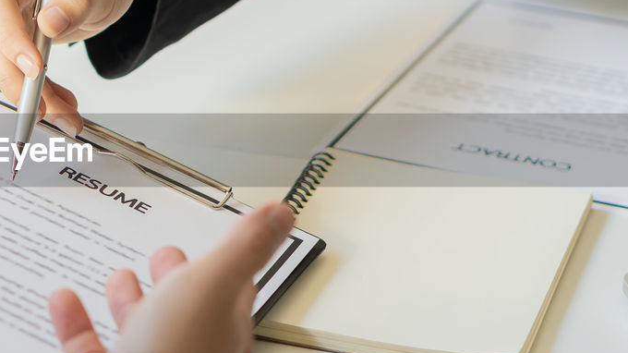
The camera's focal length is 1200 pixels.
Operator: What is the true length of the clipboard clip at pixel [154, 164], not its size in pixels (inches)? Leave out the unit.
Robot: 4.6
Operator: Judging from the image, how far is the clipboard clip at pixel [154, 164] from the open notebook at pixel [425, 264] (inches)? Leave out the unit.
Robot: 6.5
